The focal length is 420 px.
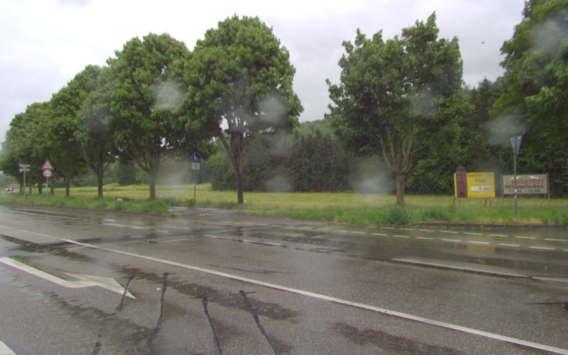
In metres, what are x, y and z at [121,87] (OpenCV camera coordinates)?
(-10.77, -5.76, 27.61)

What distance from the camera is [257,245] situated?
1007 cm

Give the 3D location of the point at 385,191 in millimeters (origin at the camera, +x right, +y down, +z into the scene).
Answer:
(11781, 1646, 49192)

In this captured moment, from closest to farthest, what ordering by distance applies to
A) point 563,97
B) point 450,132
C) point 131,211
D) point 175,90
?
point 563,97
point 450,132
point 131,211
point 175,90

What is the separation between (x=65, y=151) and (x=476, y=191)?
122ft

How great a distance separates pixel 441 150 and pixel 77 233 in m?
16.7

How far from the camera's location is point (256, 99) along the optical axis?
21.8m

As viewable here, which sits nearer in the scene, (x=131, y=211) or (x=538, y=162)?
(x=131, y=211)

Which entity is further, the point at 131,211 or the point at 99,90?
the point at 99,90

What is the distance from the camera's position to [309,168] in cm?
5942

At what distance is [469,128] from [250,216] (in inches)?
1340

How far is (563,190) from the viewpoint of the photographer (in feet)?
122

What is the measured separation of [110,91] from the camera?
2810 centimetres

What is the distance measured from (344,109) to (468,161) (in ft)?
88.7

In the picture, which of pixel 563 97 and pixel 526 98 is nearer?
pixel 563 97

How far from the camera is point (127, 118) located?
27.0 meters

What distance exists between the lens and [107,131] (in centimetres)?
2872

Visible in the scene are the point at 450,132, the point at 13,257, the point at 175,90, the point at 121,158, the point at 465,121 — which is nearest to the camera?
the point at 13,257

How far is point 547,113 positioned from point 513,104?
3784mm

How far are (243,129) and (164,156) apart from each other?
11349 mm

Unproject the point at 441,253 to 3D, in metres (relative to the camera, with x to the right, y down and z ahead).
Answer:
(5.61, 2.62, 15.05)

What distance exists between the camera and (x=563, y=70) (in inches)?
710

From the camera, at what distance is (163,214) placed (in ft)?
67.2
